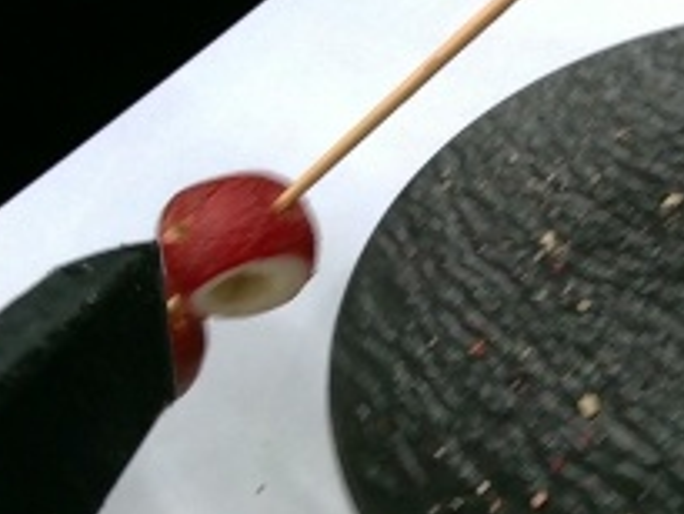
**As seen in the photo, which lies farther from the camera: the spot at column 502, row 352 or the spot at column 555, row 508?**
the spot at column 502, row 352

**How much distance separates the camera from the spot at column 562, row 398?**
18.1 cm

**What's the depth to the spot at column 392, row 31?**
39.4 cm

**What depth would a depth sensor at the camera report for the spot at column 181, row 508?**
24.2 cm

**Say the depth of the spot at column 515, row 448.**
17.8 cm

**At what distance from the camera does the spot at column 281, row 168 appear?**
35.2 cm

